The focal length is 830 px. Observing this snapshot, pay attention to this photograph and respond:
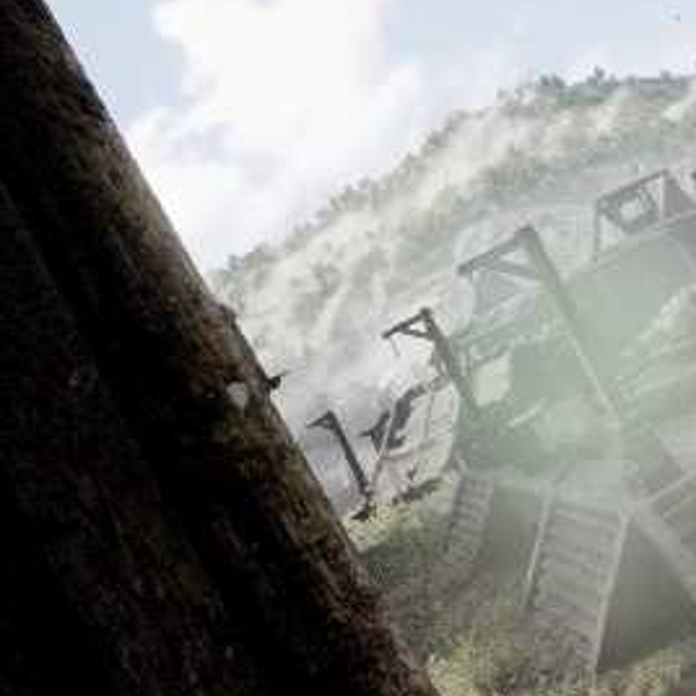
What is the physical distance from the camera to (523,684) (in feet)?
44.3

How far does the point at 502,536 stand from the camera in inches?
806

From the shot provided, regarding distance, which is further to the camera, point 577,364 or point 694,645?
point 577,364

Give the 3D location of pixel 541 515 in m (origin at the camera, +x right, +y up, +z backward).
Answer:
(4.13, -3.41, -17.70)

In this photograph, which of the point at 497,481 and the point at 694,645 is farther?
the point at 497,481

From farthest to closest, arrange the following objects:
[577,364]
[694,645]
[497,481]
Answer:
[577,364], [497,481], [694,645]

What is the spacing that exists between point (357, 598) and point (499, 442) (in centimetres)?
2202

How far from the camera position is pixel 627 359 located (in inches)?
1638

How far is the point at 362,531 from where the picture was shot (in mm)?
34844

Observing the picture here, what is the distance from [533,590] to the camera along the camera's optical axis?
16.1m

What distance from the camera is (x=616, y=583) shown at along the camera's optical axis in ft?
41.0

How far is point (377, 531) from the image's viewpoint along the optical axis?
108 ft

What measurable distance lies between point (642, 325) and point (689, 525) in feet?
115

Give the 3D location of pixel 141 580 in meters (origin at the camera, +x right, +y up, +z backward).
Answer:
(-0.36, -0.40, -1.63)

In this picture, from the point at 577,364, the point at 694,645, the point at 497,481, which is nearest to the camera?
the point at 694,645

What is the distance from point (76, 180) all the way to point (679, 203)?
50.4m

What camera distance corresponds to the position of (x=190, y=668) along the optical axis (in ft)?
5.33

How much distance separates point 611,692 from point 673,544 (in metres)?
2.16

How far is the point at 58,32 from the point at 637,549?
12.3m

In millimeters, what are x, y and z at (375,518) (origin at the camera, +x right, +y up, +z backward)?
(1365, -6911, -36528)

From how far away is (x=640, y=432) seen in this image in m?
13.5

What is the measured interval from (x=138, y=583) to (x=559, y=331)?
35701 millimetres
